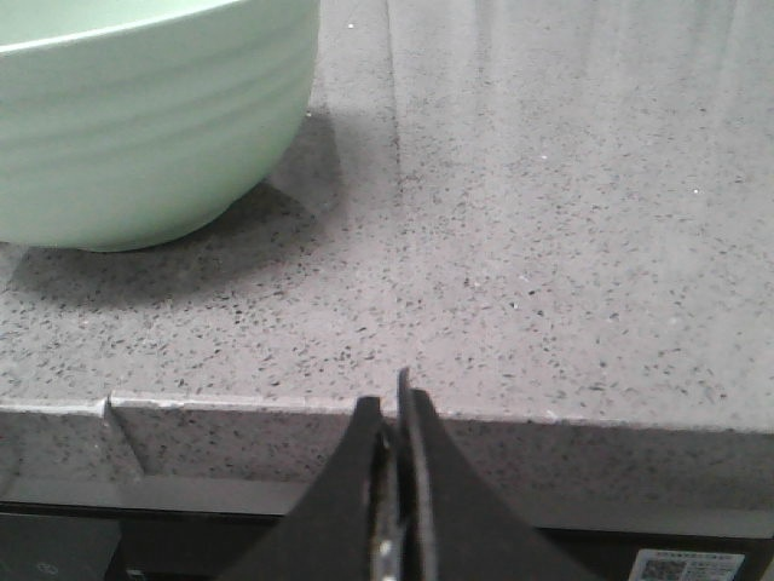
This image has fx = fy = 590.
Please find the distance between the bowl @ x=134, y=132 and the gripper's fingertips. Give it in centimeters. Format: JSON
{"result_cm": 12.7}
